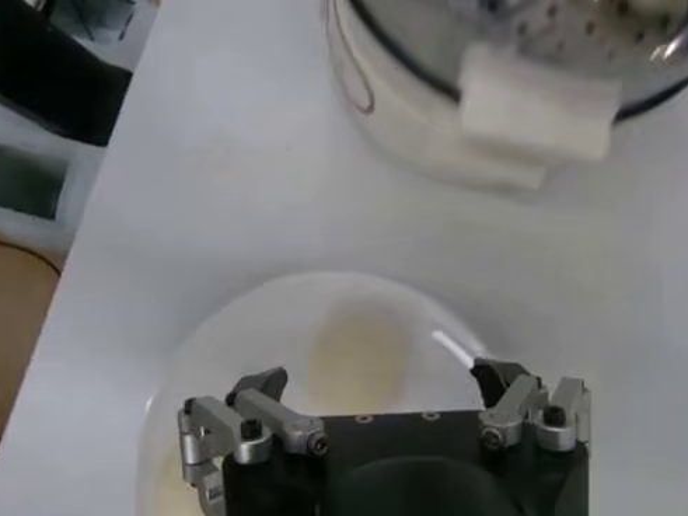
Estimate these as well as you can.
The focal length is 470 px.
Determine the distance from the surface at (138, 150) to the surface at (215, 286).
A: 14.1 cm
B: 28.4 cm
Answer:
A
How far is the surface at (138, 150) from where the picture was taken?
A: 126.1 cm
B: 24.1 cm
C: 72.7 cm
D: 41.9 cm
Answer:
D
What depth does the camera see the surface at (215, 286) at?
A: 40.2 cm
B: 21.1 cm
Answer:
A
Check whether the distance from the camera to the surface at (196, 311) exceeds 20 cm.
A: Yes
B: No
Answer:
A
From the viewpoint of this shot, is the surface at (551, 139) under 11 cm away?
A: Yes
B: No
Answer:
B
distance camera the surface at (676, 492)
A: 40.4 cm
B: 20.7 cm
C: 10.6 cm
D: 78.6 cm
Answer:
A
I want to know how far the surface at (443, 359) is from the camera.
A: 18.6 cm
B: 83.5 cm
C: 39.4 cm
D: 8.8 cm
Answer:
C
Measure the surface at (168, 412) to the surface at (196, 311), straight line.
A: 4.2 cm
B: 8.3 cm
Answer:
B
